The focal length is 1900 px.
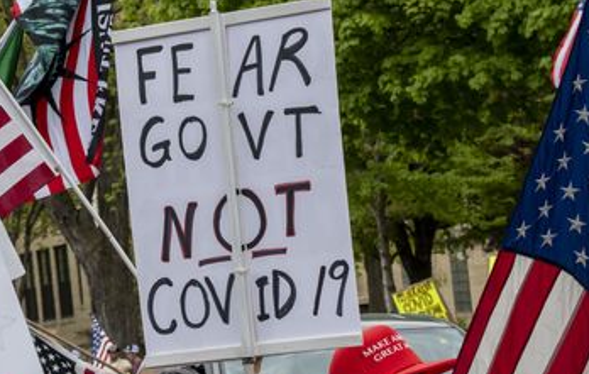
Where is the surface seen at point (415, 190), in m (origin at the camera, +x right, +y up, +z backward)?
(2.25, -0.06, -35.54)

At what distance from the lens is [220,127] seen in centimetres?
649

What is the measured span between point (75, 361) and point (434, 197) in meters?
29.6

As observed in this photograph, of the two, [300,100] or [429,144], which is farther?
[429,144]

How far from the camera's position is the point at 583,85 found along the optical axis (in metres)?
5.20

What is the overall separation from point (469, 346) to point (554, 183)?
527 mm

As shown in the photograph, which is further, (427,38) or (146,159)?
(427,38)

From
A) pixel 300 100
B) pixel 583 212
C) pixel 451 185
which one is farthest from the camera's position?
pixel 451 185

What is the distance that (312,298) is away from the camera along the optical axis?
6.34m

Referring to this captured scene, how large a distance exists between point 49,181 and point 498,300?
325cm

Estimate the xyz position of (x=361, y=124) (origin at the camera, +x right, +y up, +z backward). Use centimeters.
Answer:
(84, 79, -2393)

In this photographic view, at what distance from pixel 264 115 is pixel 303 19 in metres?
0.35

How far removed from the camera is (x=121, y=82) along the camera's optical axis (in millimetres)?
6645

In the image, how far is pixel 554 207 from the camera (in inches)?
206

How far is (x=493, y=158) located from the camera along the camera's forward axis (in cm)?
3527

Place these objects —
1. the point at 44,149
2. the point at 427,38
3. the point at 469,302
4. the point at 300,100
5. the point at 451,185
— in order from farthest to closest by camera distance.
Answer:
the point at 469,302 > the point at 451,185 > the point at 427,38 > the point at 44,149 > the point at 300,100

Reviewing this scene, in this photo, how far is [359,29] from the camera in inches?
887

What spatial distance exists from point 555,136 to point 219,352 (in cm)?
166

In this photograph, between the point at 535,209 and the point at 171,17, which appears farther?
the point at 171,17

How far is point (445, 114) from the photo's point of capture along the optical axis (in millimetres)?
23861

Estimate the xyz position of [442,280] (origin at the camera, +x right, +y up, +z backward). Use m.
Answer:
(4.90, -3.09, -63.13)

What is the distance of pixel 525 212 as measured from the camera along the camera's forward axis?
5.27m

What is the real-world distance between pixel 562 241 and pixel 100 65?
4.72m
